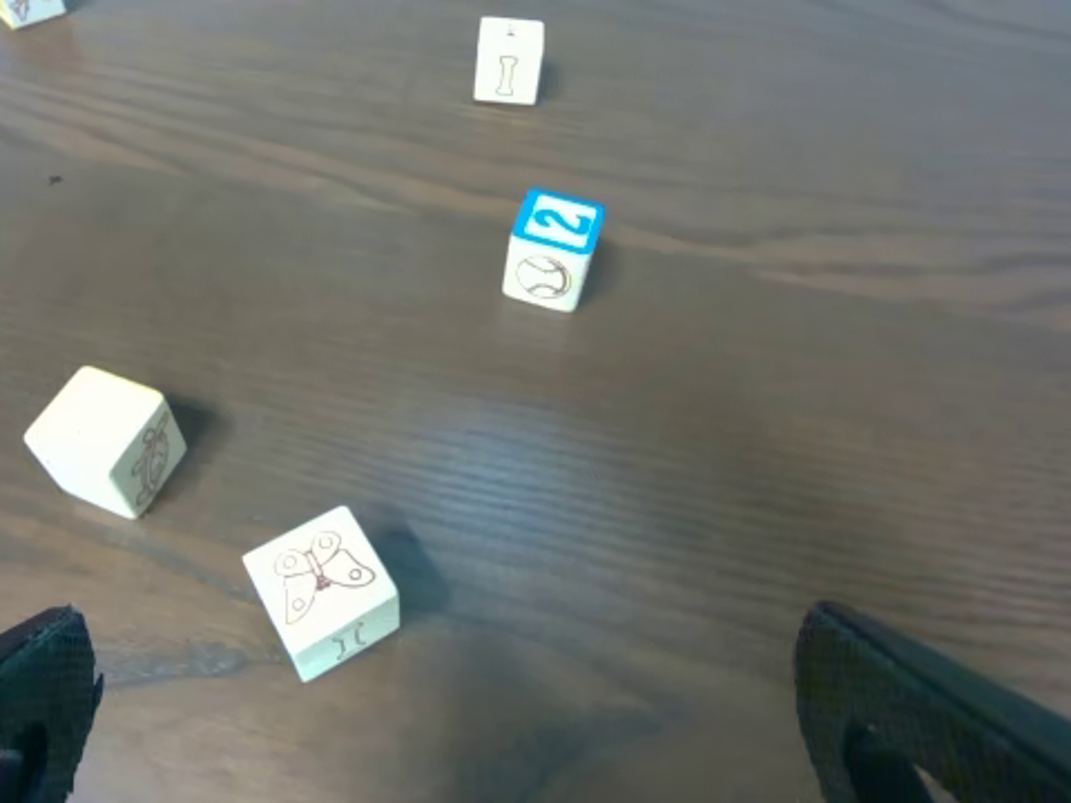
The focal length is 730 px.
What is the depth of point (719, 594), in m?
0.213
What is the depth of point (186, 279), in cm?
28.0
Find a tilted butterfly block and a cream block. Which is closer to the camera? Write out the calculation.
Tilted butterfly block: pixel (322, 589), depth ≈ 18.1 cm
Cream block: pixel (108, 438), depth ≈ 20.1 cm
Compare the depths: 18.1 < 20.1
Closer to the camera: tilted butterfly block
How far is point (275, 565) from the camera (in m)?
0.184
